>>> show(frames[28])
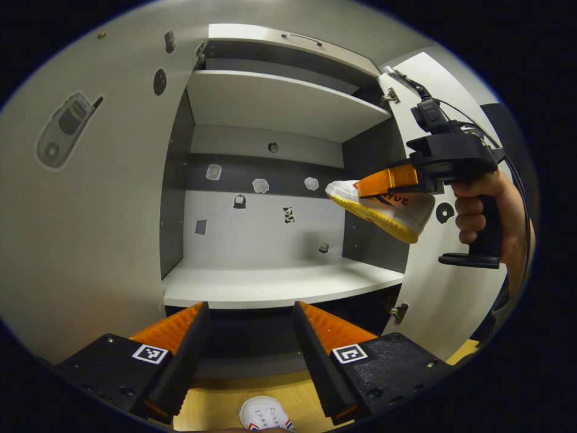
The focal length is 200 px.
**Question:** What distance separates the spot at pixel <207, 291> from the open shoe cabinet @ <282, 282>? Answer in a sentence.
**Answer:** The straight-line distance between the spot at pixel <207, 291> and the open shoe cabinet @ <282, 282> is 13.7 cm.

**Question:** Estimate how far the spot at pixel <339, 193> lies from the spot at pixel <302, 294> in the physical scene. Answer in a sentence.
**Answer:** The distance separating the spot at pixel <302, 294> and the spot at pixel <339, 193> is roughly 20.0 cm.

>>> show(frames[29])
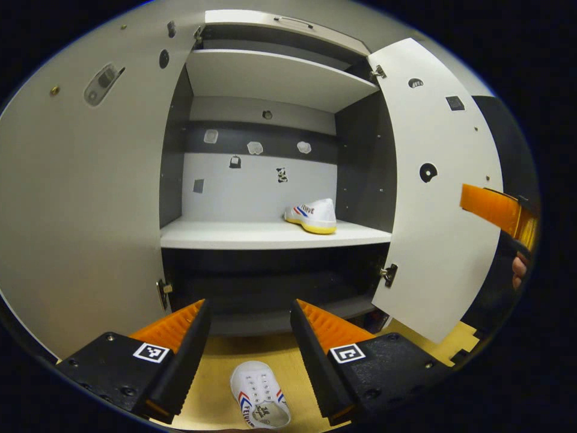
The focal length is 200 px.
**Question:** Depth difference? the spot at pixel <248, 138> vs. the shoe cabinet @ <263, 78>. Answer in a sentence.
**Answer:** With the shoe cabinet @ <263, 78> set to zero depth, the spot at pixel <248, 138> sits at 12.8 cm.

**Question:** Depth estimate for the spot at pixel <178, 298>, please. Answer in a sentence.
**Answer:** Relative to the camera, the spot at pixel <178, 298> sits at a depth of 33.8 cm.

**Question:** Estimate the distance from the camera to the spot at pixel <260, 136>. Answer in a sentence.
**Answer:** Looking through the camera, the spot at pixel <260, 136> is about 52.4 cm away.

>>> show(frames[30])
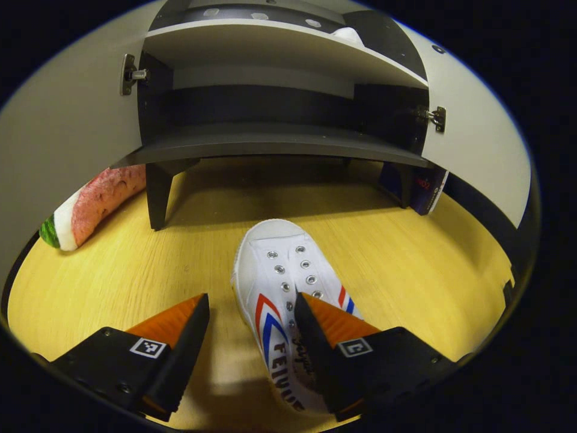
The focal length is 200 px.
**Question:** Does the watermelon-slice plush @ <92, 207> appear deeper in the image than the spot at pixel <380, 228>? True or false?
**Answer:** false

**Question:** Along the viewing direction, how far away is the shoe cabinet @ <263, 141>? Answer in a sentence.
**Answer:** The photo places the shoe cabinet @ <263, 141> at a depth of 18.9 cm.

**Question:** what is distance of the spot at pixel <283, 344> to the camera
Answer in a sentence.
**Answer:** The scene depth at the spot at pixel <283, 344> is 11.0 cm.

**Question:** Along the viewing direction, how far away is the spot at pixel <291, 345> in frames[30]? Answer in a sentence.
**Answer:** The spot at pixel <291, 345> in frames[30] appears at a camera distance of 11.2 cm.

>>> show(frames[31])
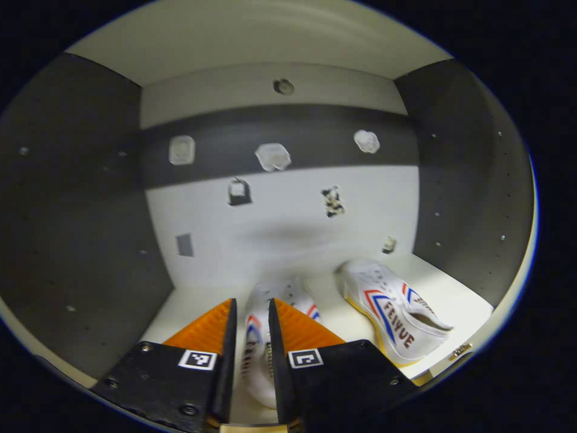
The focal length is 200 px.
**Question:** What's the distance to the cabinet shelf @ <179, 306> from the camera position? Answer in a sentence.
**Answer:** The z-distance from the camera to the cabinet shelf @ <179, 306> is 23.6 cm.

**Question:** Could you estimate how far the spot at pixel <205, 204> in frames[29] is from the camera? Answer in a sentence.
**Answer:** The depth of the spot at pixel <205, 204> in frames[29] is 50.9 cm.

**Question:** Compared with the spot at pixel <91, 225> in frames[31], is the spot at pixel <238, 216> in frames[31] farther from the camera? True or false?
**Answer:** true

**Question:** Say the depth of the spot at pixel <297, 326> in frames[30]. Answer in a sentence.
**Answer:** The z-distance from the camera to the spot at pixel <297, 326> in frames[30] is 12.7 cm.

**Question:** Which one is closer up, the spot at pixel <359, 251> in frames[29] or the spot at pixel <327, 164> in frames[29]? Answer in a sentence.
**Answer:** Of the spot at pixel <359, 251> in frames[29] and the spot at pixel <327, 164> in frames[29], the lower depth value goes to the spot at pixel <359, 251> in frames[29].

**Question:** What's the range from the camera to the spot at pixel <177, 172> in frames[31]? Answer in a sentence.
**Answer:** Looking through the camera, the spot at pixel <177, 172> in frames[31] is about 23.6 cm away.

